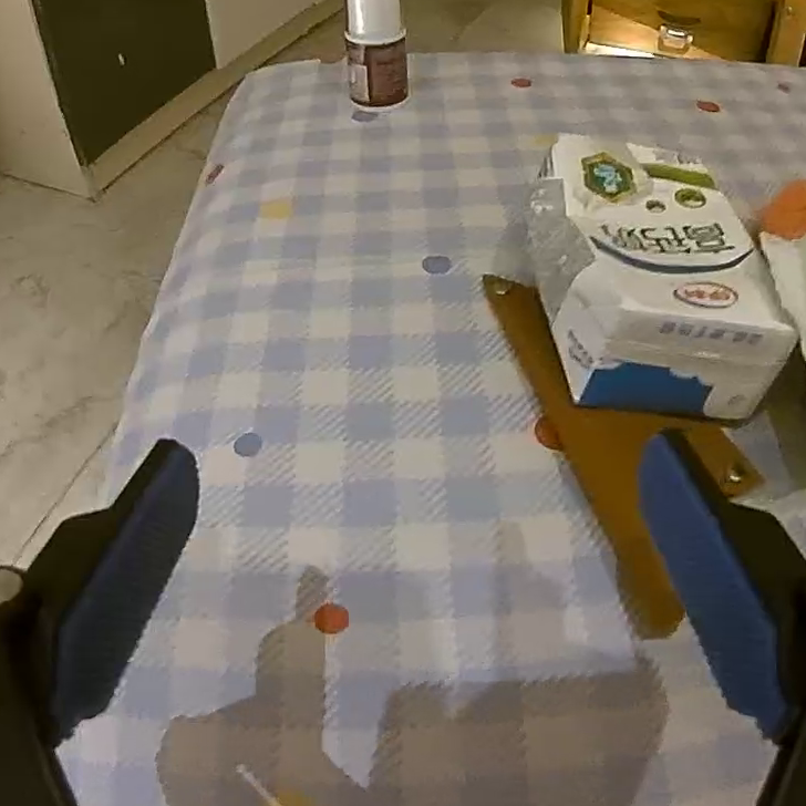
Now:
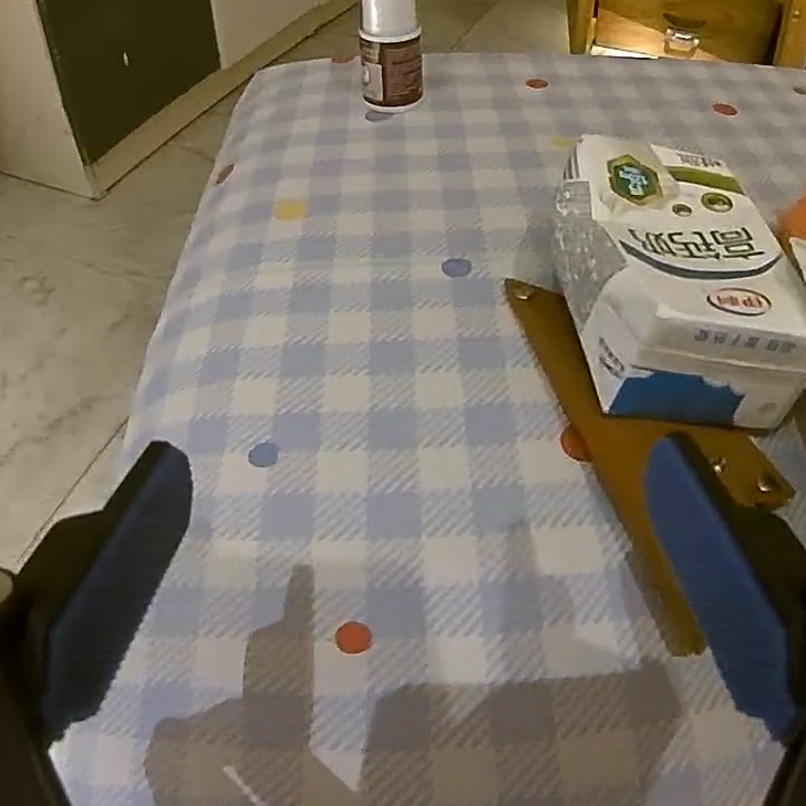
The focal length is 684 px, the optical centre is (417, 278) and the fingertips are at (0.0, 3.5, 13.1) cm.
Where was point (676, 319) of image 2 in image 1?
[642, 312]
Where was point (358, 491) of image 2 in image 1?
[335, 480]
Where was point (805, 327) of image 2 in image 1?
[771, 319]
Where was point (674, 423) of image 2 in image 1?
[653, 416]
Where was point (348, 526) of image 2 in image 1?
[325, 513]
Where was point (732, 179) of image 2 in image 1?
[707, 176]
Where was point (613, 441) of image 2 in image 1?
[586, 431]
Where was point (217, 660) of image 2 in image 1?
[199, 639]
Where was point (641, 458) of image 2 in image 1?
[634, 455]
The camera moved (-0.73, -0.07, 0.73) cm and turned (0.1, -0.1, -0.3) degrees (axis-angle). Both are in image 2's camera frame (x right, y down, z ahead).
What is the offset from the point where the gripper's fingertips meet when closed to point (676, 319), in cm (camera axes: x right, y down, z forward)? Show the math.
Same point in image 1: (642, 312)
Lens distortion: too large to triangulate
Depth ≈ 17.0 cm
Right of the camera ≈ 6.8 cm
Down from the camera ≈ 1.1 cm
Offset = (right, down, depth) - fingertips = (6.8, 1.1, 17.0) - (0.0, 3.5, 13.1) = (6.8, -2.4, 3.9) cm
Would closing now pinch that exact spot? no
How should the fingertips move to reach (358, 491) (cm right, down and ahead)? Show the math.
Same point in image 1: (335, 480)
Lens distortion: small
With the camera's turn undone = (335, 480) rotated by (-0.1, 0.1, 0.3) degrees = (335, 481)
Parallax in x = 335 - 358 = -23 px
Pixels from centre = 335 - 417 = -82 px
Depth = (focal length × move right - pixels from centre × move ahead) / parallax = (684 × (-0.73) - (-82) × 0.73) / (-23) = (-499.32 - (-59.86)) / (-23) = -439.46 / (-23) = 19.1 cm
Right of the camera ≈ -1.7 cm
Down from the camera ≈ 6.2 cm
Offset = (right, down, depth) - fingertips = (-1.7, 6.2, 19.1) - (0.0, 3.5, 13.1) = (-1.7, 2.7, 6.0) cm
Would closing now pinch that exact spot? no
